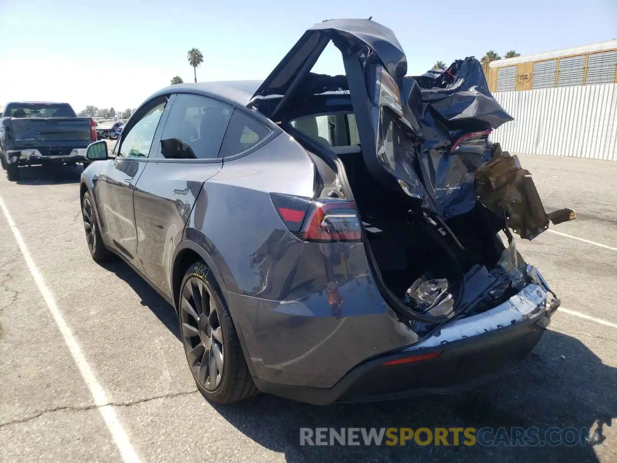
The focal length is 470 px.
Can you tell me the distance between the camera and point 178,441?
2396 millimetres

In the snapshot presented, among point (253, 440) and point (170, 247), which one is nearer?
point (253, 440)

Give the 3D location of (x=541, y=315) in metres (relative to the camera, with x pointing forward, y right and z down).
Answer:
(2.43, 1.20, 0.43)

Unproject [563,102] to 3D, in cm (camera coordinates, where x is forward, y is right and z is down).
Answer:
(1702, 922, -465)

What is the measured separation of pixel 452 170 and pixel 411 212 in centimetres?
53

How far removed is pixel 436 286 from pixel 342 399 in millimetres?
843

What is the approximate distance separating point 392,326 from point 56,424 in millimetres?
1915

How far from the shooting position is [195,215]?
101 inches

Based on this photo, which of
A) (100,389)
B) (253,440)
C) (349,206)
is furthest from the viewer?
(100,389)

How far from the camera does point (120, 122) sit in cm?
4156

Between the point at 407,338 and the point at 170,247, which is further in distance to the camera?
the point at 170,247

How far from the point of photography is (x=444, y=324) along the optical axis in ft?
7.02

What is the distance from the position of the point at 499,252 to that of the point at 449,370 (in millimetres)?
999

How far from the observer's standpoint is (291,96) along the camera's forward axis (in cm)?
257

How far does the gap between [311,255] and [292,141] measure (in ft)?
2.15

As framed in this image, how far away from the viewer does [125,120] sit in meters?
50.1

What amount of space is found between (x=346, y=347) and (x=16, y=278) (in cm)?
428

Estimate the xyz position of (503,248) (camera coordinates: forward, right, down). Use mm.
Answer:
(2873, 1194, 103)

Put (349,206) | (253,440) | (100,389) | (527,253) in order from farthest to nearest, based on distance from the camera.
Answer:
(527,253), (100,389), (253,440), (349,206)

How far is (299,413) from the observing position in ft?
8.63

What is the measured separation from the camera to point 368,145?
223 centimetres

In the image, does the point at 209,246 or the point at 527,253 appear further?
the point at 527,253

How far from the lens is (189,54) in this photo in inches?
3135
